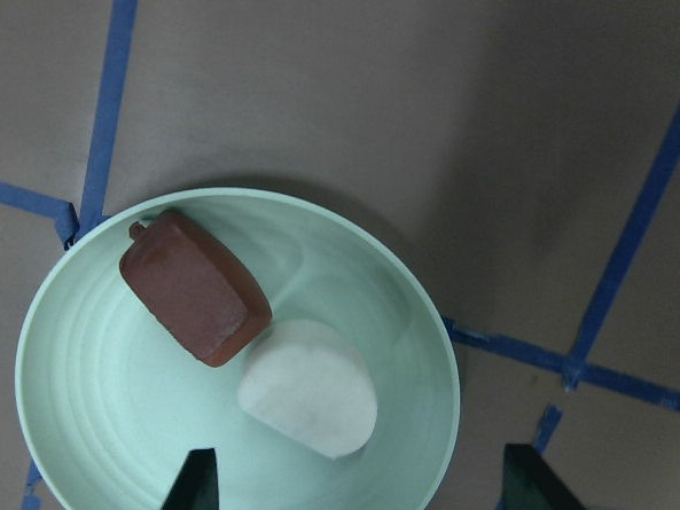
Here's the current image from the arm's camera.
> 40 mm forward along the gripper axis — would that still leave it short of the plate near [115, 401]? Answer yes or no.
yes
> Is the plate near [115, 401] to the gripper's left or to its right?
Left, as far as I can tell.
